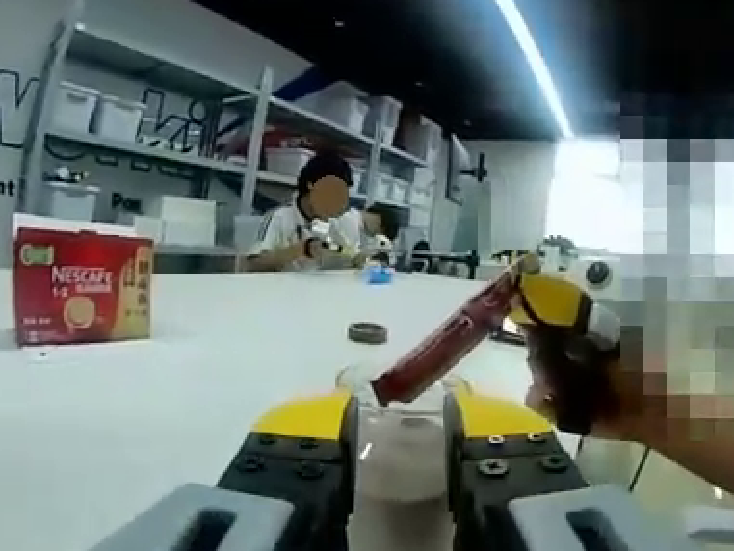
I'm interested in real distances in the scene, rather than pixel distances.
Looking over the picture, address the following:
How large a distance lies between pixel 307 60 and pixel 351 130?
103.8 cm

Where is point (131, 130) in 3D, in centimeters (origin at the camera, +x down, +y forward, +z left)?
(-76.9, 197.7, 139.4)

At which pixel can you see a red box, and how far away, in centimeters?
(81, 284), 51.0 centimeters

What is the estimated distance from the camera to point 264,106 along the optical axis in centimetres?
261.7

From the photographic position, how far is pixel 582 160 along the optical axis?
4.331 meters

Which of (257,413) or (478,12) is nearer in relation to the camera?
(257,413)

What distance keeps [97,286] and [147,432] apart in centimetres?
28.9

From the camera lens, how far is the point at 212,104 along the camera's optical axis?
2936 mm

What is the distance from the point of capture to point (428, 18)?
2.827m

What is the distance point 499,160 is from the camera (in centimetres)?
502.3

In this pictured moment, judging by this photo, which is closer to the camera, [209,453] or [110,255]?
[209,453]

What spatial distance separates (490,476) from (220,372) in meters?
0.566

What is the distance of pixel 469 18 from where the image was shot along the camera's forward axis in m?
2.736

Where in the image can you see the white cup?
[395,513]

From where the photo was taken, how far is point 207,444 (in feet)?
1.224

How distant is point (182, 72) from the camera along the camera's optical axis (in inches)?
86.94

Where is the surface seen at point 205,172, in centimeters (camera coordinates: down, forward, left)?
(-76.5, 297.6, 129.6)

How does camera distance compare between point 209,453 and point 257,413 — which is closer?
point 209,453

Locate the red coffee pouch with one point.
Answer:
(449, 340)

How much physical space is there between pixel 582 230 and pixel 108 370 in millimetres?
4810
